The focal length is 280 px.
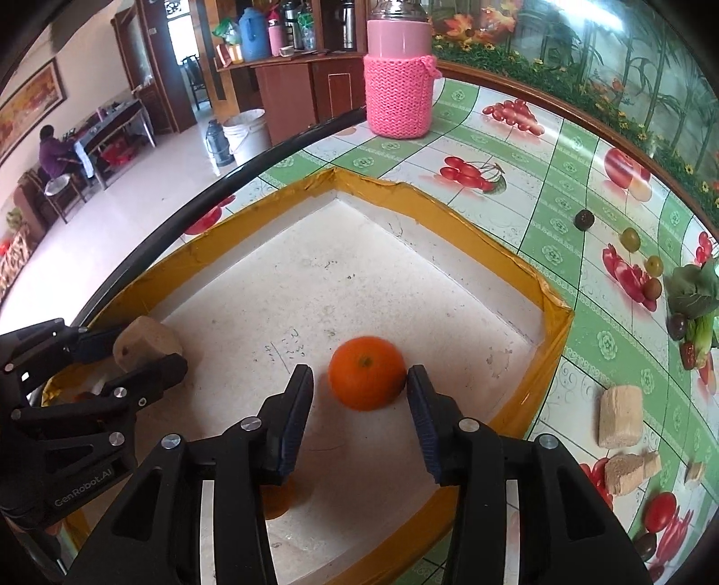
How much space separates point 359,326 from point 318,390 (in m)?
0.042

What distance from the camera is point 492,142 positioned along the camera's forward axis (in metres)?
0.281

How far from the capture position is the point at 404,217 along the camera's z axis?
0.168 m

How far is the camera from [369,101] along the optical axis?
0.254 meters

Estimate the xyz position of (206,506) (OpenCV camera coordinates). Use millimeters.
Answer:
(-80, 108, 99)

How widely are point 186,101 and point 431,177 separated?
3.805 metres

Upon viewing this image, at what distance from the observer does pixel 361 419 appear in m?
0.126

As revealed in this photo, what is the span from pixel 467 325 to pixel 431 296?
27mm

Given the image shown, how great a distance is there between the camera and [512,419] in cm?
8.8

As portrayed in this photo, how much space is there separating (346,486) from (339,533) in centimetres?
2.5

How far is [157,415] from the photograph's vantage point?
0.408 feet

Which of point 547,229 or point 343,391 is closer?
point 343,391

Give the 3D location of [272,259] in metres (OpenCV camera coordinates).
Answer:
(-0.057, -0.027, 0.180)

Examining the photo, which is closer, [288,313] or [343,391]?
[343,391]

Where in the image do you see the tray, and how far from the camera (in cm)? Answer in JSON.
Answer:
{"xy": [508, 266], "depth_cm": 12.4}

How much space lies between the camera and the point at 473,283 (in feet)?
0.495

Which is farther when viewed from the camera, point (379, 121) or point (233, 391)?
point (379, 121)

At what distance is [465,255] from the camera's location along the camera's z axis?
0.145 m
